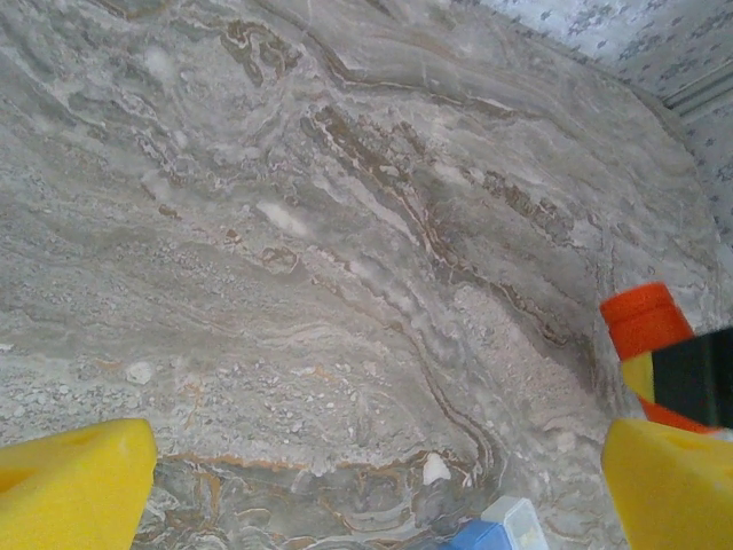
the spot at <332, 40> depth (from camera):
33.3 cm
camera-to-spot at <318, 63> distance:
31.9 cm
the spot at <332, 40> to the spot at <318, 63> straight line:
2.8 cm
the spot at <247, 442> depth:
22.4 cm
closer to viewer the spot at <465, 437> vs the spot at <299, 501>:
the spot at <299, 501>
farther one between the spot at <188, 399> and the spot at <693, 65>:
the spot at <693, 65>
